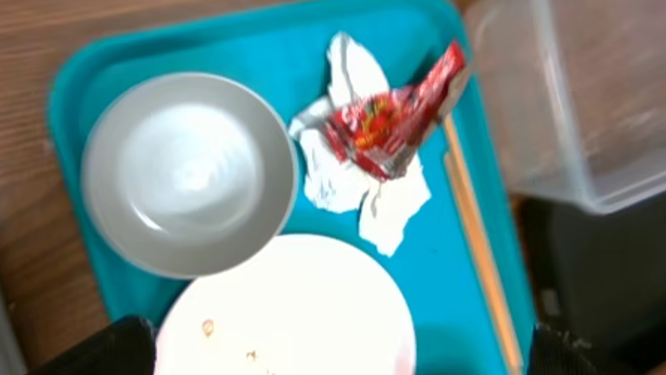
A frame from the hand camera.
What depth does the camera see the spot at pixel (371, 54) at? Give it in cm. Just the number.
36.7
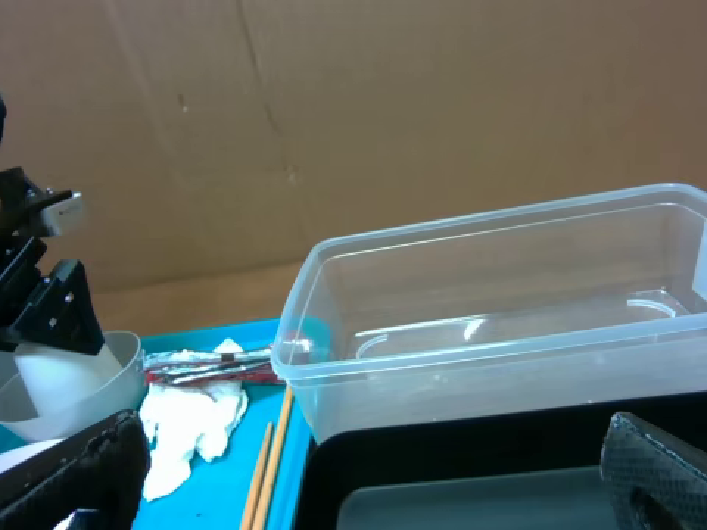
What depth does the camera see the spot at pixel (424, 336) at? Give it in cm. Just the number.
43.5
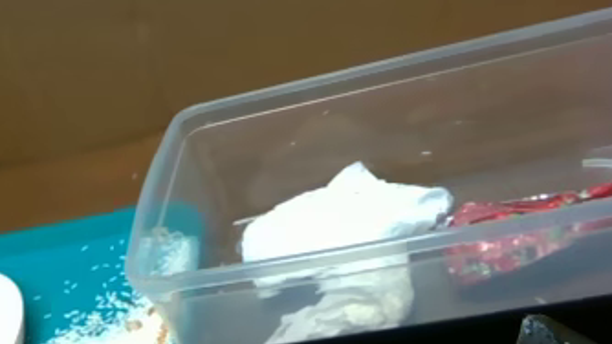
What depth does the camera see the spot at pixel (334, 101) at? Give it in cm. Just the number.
42.4
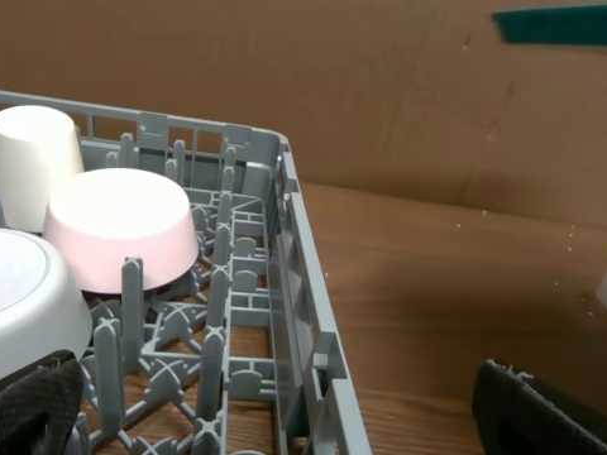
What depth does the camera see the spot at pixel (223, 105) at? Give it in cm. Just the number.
57.2
